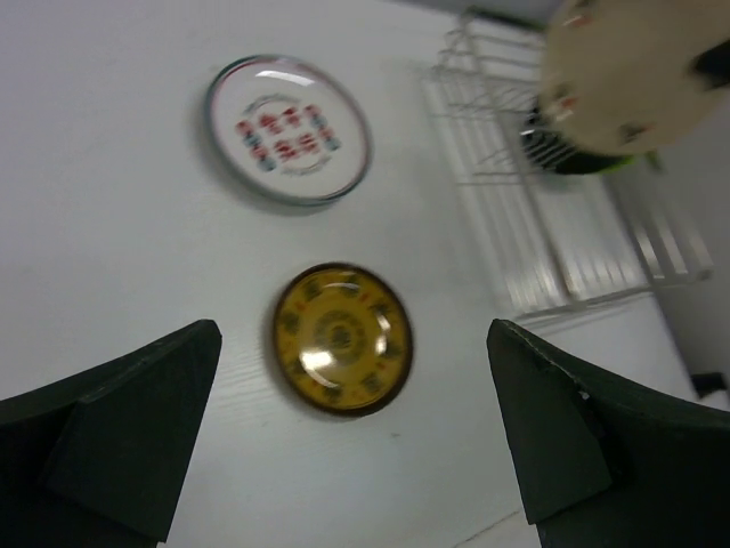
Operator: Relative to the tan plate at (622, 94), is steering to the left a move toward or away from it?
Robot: Away from.
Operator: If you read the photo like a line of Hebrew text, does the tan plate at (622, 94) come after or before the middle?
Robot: Before.
